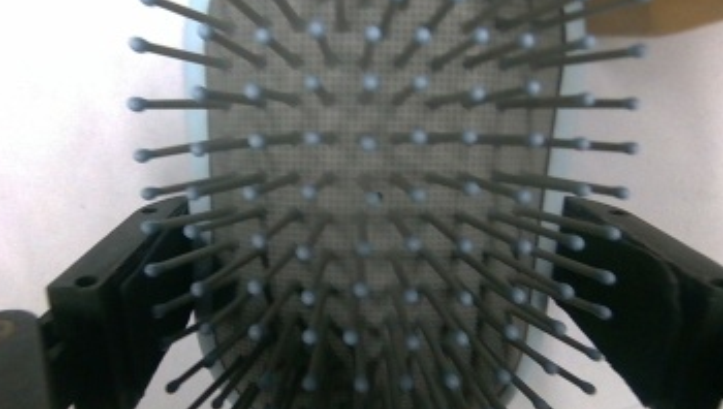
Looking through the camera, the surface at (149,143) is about 96 mm away.
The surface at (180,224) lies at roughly 74 mm from the camera.
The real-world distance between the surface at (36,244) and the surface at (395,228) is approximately 83 mm.
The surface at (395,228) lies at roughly 79 mm from the camera.
